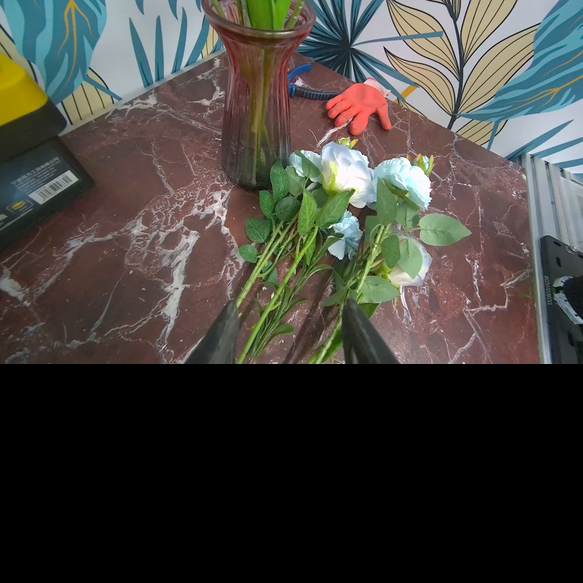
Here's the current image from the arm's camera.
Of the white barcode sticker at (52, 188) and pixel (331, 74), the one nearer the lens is the white barcode sticker at (52, 188).
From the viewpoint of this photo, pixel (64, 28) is 326 mm away.
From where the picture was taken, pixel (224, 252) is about 293 mm away.
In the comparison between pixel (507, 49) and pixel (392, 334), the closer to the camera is pixel (392, 334).
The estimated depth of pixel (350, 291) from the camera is 247 mm.
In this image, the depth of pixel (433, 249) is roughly 345 mm.
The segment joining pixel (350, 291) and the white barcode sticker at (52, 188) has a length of 356 mm.
